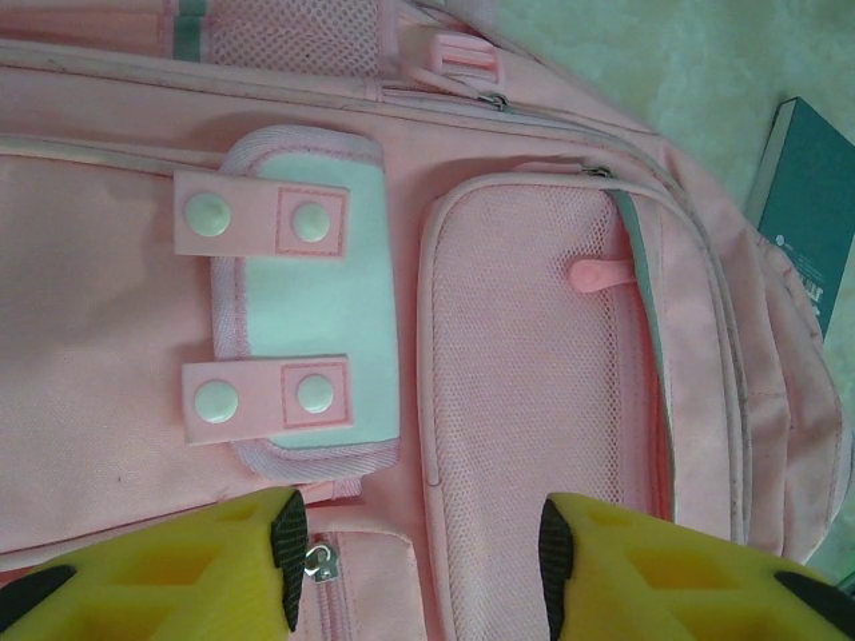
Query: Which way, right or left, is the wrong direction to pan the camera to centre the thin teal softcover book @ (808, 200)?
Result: left
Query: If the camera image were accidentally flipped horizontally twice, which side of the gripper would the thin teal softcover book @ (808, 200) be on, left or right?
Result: right
